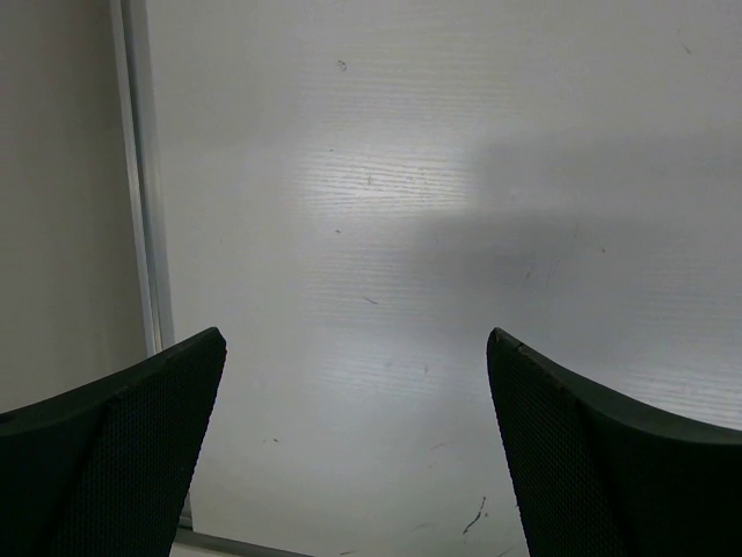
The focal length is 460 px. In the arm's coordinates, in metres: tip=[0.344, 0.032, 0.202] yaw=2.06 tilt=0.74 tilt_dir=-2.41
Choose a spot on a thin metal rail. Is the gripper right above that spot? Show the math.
Thin metal rail: at (145, 174)
Spot straight below the gripper: (421, 263)
Offset right in the image ≈ -0.229 m
Offset up in the image ≈ 0.065 m
Image right, in the arm's axes = (cos(yaw), sin(yaw)) = (cos(2.06), sin(2.06)) = (-0.470, 0.883)
Image up, in the arm's axes = (-sin(yaw), cos(yaw)) = (-0.883, -0.470)
Move = offset right × image right + offset up × image up = -0.229 × (-0.470, 0.883) + 0.065 × (-0.883, -0.470) = (0.050, -0.233) m
Goal = tip + move = (0.344, 0.032) + (0.050, -0.233) = (0.394, -0.201) m
Distance to move = √(0.050² + (-0.233)²) = 0.238 m
Lined up (within 0.02 m)? 0.238 ≥ 0.02, so no
